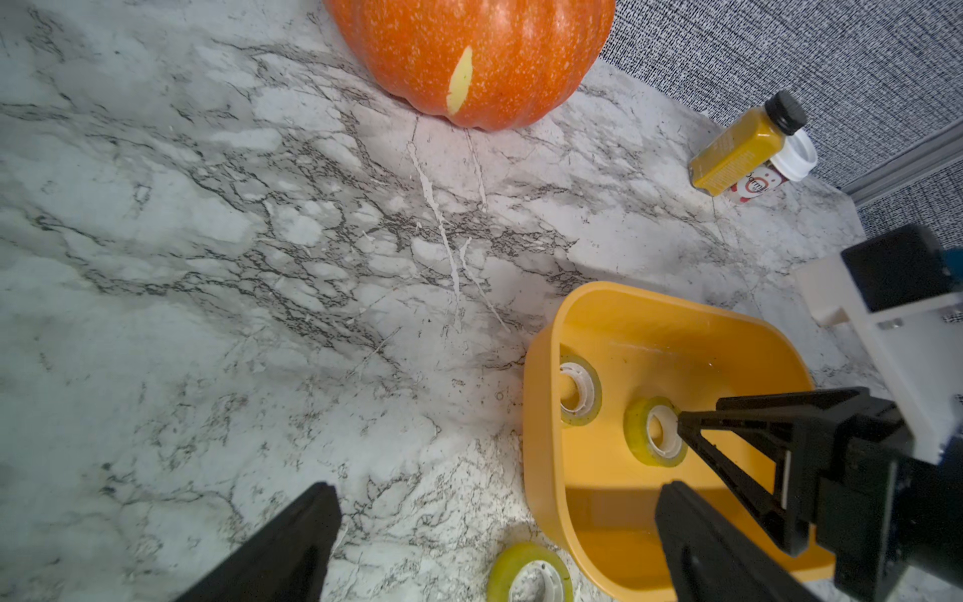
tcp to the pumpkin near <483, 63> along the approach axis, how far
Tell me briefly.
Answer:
0.195 meters from the fingertips.
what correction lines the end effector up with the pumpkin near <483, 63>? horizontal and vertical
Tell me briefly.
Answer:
Jog 0.005 meters left and 0.120 meters up.
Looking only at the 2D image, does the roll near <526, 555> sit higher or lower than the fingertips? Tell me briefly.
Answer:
The roll near <526, 555> is lower in the 2D image.
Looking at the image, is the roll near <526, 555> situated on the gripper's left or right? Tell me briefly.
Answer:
Easy: right.
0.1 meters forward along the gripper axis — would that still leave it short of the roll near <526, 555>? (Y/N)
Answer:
N
